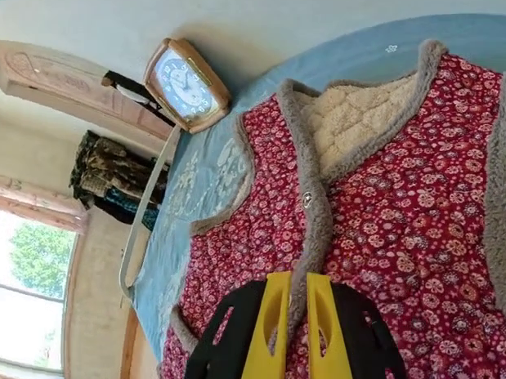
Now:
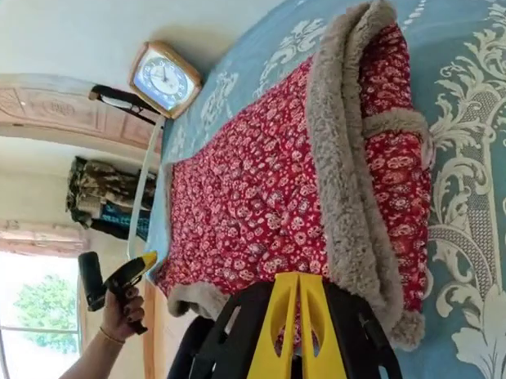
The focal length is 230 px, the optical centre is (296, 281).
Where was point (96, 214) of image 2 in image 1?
[100, 194]
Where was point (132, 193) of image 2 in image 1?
[142, 183]
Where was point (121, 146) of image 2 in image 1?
[137, 131]
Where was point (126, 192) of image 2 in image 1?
[134, 180]
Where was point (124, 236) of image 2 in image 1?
[127, 220]
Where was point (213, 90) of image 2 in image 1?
hidden
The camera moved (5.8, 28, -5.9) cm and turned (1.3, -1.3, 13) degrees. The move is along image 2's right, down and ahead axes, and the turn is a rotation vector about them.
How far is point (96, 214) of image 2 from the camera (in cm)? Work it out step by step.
In image 1: (100, 194)
Lens distortion: too large to triangulate
Depth ≈ 145.5 cm
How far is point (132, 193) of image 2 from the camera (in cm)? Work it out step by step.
In image 1: (142, 183)
Lens distortion: too large to triangulate
Depth ≈ 145.3 cm
